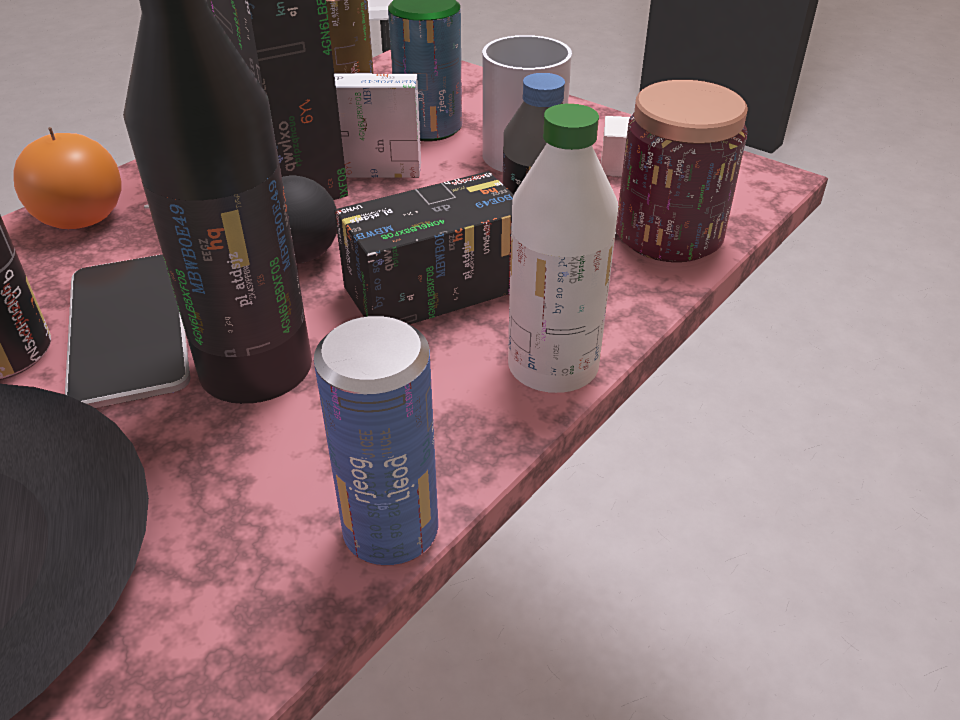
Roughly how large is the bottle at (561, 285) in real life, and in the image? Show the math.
Actual size ≈ 18.4 cm
Edges: (557, 392), (568, 104)
Size in the image = sqrt((568 - 557)^2 + (392 - 104)^2) = 288 px
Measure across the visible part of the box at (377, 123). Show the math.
Actual size ≈ 9.0 cm
Edges: (375, 74), (380, 177)
Size in the image = sqrt((380 - 375)^2 + (177 - 74)^2) = 103 px
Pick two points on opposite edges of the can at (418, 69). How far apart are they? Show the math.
Actual size ≈ 6.4 cm
Edges: (392, 70), (461, 69)
Size in the image = sqrt((461 - 392)^2 + (70 - 69)^2) = 69 px
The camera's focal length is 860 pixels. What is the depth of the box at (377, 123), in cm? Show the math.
Depth = focal length * actual size / size in the image = 860 * 9.0 / 103 = 75.1 cm
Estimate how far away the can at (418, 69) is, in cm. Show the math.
Depth = focal length * actual size / size in the image = 860 * 6.4 / 69 = 79.8 cm
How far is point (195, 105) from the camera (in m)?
0.432
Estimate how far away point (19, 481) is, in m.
0.501
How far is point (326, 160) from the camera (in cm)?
72.5
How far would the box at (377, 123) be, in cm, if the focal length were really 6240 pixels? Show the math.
Depth = focal length * actual size / size in the image = 6240 * 9.0 / 103 = 545.2 cm
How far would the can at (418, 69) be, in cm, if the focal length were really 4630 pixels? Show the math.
Depth = focal length * actual size / size in the image = 4630 * 6.4 / 69 = 429.4 cm
